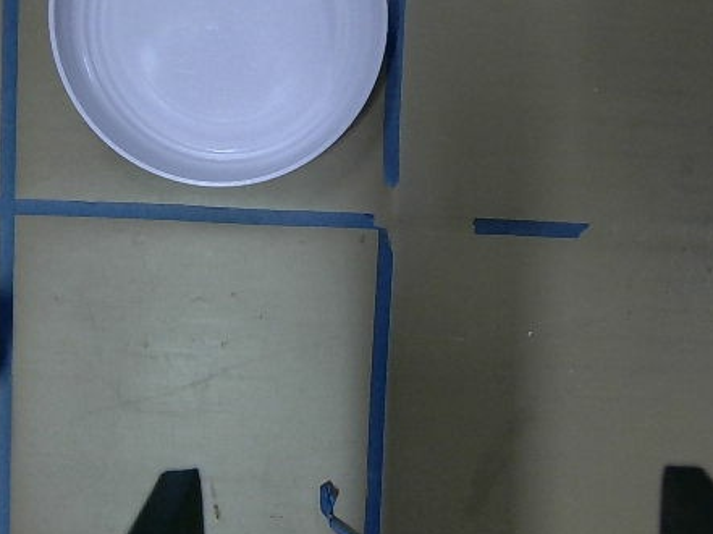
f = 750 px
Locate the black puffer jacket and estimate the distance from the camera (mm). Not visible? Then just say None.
None
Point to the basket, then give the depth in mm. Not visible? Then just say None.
None
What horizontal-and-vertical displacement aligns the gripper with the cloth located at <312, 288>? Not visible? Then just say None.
None
